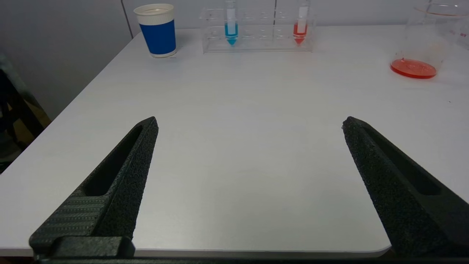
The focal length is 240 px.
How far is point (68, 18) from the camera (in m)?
0.657
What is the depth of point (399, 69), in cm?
42.3
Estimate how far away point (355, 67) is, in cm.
45.2
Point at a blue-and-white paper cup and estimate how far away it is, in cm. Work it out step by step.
Location: (155, 14)
Edge pixels: (141, 31), (175, 29)
Size in pixels = √((175 − 141)² + (31 − 29)²) = 34 px
True size ≈ 6.7 cm
Distance from the camera = focal length × true size ÷ size in pixels = 240 × 6.7 ÷ 34 = 47.3 cm
